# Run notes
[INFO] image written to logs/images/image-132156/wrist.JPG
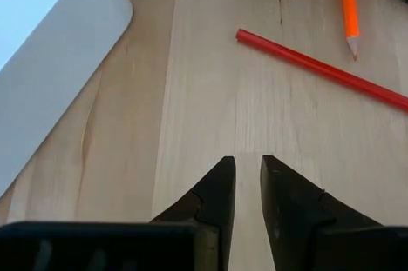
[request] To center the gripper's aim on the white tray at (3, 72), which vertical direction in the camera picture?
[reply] Up.
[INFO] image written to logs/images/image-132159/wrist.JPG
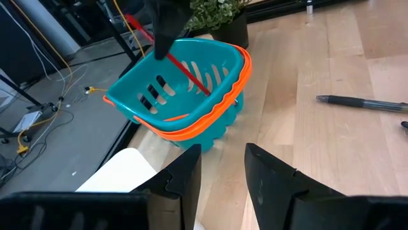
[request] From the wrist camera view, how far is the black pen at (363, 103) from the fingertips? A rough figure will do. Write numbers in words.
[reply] Two hundred thirty-eight millimetres.
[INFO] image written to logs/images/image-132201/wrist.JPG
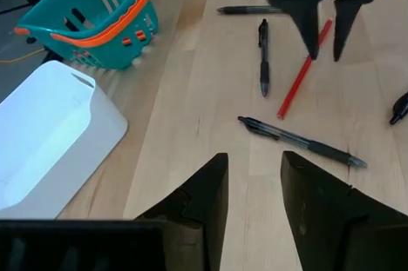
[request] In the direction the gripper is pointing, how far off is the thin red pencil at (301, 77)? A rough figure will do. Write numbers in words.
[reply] Two hundred thirty-eight millimetres.
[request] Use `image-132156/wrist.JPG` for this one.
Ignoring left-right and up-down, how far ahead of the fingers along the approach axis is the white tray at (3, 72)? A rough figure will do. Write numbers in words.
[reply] Forty-one millimetres.
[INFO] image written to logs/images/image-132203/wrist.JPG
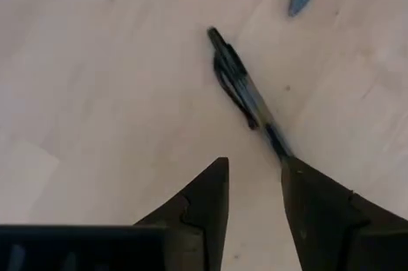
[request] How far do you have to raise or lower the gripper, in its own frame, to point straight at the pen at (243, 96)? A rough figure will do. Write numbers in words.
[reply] Up by seventeen millimetres.
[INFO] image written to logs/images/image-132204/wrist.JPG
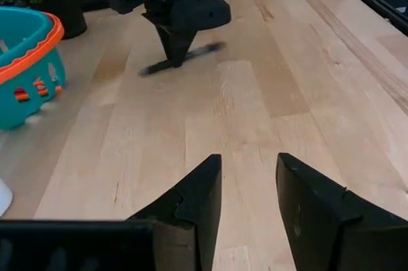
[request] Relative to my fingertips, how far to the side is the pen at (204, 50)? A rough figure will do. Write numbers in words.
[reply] Left by forty-one millimetres.
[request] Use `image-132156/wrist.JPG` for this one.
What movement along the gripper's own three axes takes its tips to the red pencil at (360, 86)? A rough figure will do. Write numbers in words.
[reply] Right by sixty-eight millimetres, up by nineteen millimetres, forward by sixty-one millimetres.
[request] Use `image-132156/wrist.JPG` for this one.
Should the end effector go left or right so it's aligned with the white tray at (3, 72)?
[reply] Left.
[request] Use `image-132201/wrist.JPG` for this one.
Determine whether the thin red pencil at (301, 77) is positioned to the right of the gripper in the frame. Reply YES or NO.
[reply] YES.
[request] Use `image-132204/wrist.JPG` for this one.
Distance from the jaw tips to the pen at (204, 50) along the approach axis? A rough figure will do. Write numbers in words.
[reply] Three hundred fifty-eight millimetres.
